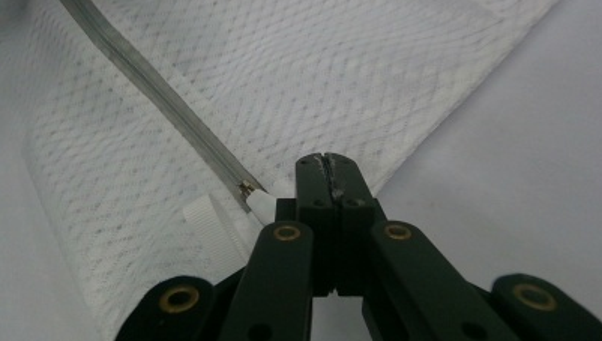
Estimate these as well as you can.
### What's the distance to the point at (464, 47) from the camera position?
Roughly 136 millimeters.

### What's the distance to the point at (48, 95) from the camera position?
Roughly 188 millimeters.

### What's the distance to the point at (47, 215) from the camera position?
Roughly 155 millimeters.

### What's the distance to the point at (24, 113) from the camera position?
Roughly 195 millimeters.

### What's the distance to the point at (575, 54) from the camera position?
Roughly 124 millimeters.

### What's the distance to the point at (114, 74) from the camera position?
Roughly 175 millimeters.

